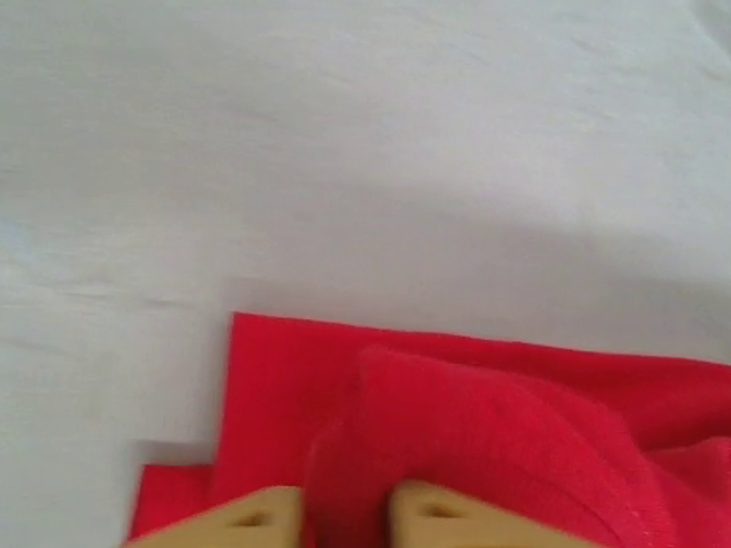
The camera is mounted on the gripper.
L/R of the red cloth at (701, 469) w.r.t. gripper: right
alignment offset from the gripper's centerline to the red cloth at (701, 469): 99 millimeters right; 48 millimeters down
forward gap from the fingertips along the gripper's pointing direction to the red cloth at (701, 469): 61 millimeters
